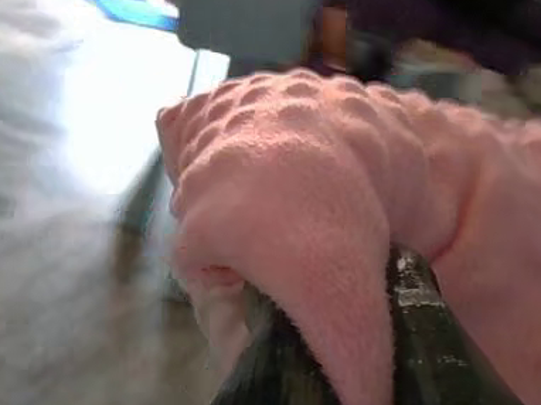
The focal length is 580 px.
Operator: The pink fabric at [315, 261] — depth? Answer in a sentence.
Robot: That's 68 millimeters.
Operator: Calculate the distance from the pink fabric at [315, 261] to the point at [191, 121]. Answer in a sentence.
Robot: That's roughly 99 millimeters.
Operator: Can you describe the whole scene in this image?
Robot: A fuzzy pink cloth with a raised, dotted texture fills much of the view, draped around the dark tips of a gripper. Behind it, the background is blurred, with a pale surface on the left, a bright glare and a patch of blue near the top. Darker shapes sit along the top right.
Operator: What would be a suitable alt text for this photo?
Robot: A robot gripper's dark fingers against a soft, bumpy pink cloth, with a blurry background behind.
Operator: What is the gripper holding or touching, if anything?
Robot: A fuzzy pink cloth
